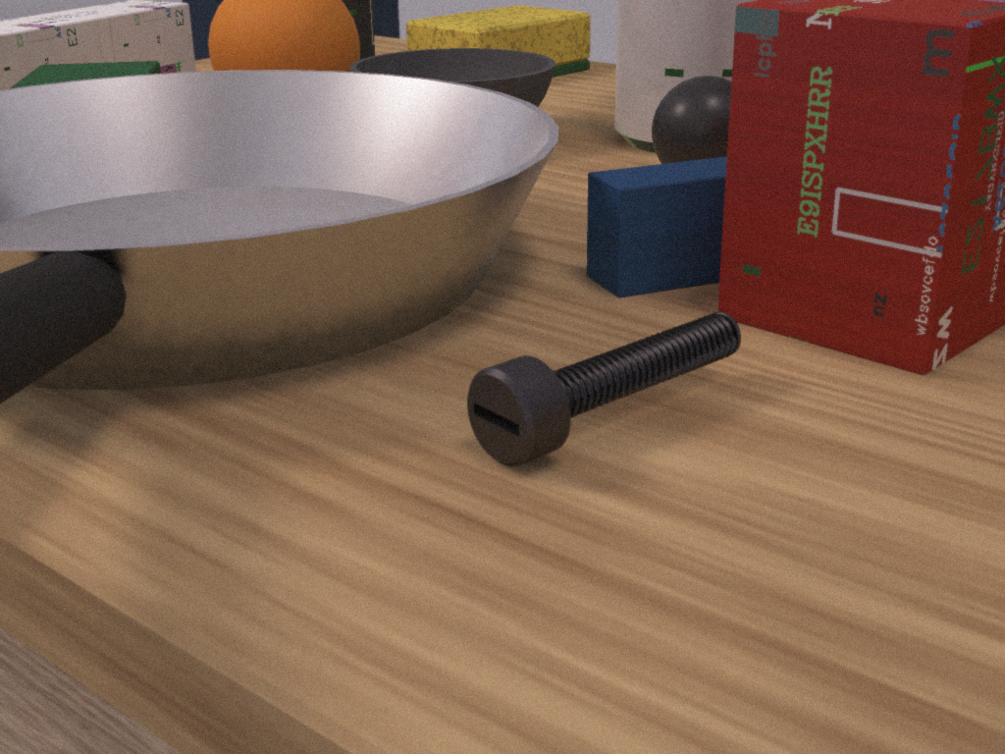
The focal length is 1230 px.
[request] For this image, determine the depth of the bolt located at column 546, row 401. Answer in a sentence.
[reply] The bolt located at column 546, row 401 lies at roughly 26.6 cm from the camera.
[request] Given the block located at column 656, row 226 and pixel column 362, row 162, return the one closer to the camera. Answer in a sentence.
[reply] Of the block located at column 656, row 226 and pixel column 362, row 162, the one in front from the camera's view is the block located at column 656, row 226.
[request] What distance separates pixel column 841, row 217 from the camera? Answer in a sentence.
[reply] Pixel column 841, row 217 has a depth from the camera of 32.1 cm.
